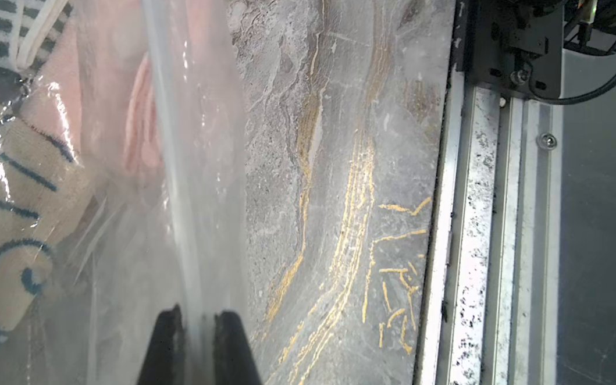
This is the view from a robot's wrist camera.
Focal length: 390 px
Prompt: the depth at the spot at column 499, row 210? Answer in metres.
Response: 0.351

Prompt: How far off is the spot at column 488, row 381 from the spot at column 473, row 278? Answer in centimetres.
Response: 6.2

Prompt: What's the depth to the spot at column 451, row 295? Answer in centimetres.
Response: 33.4

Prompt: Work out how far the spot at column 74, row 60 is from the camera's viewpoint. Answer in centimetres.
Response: 23.4

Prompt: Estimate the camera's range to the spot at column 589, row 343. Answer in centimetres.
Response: 35.2

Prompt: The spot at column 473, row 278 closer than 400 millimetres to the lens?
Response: yep

